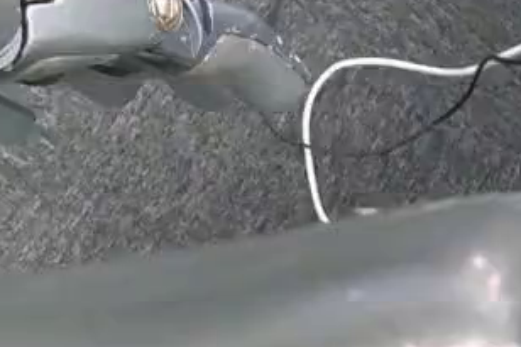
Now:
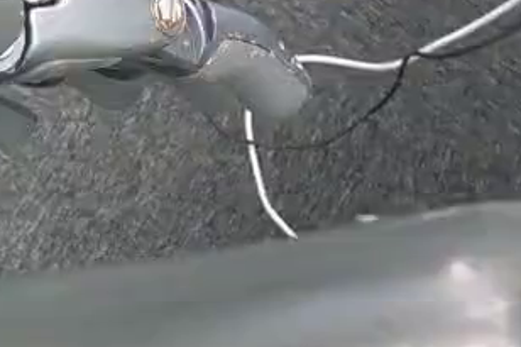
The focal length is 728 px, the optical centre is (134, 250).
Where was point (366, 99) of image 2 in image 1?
[432, 106]
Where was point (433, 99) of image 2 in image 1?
[505, 110]
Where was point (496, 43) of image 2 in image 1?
out of view
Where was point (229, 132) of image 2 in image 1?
[284, 135]
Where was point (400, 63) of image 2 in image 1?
[473, 69]
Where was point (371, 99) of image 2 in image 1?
[438, 107]
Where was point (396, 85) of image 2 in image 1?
[467, 93]
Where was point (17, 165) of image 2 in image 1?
[63, 156]
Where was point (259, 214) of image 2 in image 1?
[312, 221]
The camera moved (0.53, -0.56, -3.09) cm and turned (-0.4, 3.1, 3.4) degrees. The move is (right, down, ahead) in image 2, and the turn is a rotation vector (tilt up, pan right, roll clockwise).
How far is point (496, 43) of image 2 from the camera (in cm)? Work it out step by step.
Same point in image 1: out of view, so can't triangulate
Estimated depth ~ 88.9 cm
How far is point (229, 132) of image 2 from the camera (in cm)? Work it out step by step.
Same point in image 1: (284, 135)
Lens distortion: small
Without the rotation = (284, 135) rotated by (0.4, -3.1, -3.4) degrees = (236, 123)
Disparity in y = 123 - 132 = -9 px, too small to triangulate
Estimated depth ~ 85.1 cm
